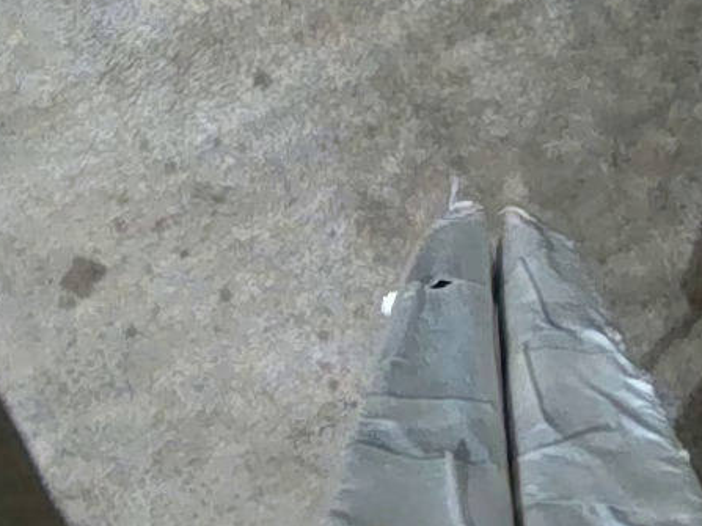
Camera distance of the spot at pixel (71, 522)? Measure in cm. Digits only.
55.2
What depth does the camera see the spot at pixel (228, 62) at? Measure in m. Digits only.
0.526
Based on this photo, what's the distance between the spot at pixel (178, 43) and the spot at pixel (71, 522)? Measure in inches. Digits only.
10.3
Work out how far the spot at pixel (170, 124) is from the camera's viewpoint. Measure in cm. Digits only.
53.0
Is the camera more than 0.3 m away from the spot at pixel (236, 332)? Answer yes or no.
yes
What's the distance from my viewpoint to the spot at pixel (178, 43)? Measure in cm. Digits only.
52.6
